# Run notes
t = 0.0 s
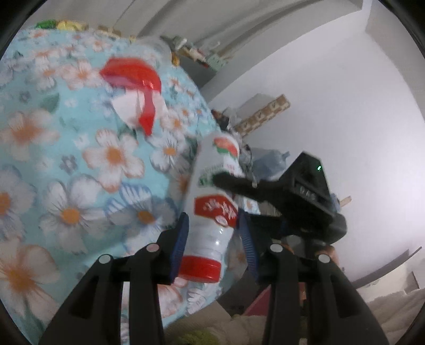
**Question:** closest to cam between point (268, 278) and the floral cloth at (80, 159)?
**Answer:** point (268, 278)

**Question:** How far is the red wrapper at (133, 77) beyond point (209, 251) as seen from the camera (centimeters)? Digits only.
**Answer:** 6.1

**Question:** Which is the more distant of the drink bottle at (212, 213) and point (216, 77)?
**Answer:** point (216, 77)

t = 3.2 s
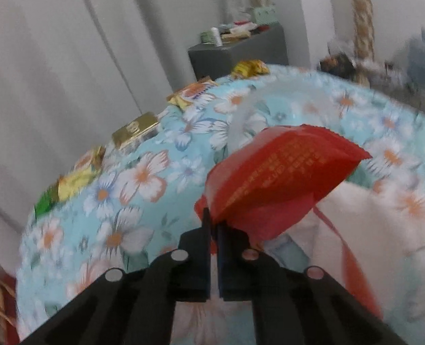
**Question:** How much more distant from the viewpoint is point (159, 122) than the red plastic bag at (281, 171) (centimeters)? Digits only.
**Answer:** 19.8

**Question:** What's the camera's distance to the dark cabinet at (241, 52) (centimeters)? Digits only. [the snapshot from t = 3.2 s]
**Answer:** 91.7

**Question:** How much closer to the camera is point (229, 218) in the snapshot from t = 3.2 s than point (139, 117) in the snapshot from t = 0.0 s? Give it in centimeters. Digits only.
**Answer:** 8.6

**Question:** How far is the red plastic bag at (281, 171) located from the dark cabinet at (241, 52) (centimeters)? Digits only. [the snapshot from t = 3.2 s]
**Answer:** 102.8

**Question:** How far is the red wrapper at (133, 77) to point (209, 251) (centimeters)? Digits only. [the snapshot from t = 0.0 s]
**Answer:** 24.7

